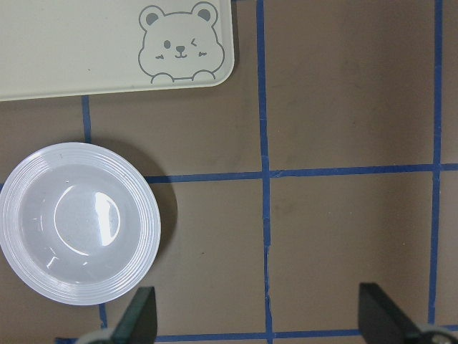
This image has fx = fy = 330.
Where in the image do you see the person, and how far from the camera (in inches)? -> I can't find the person in this picture.
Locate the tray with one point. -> (86, 42)
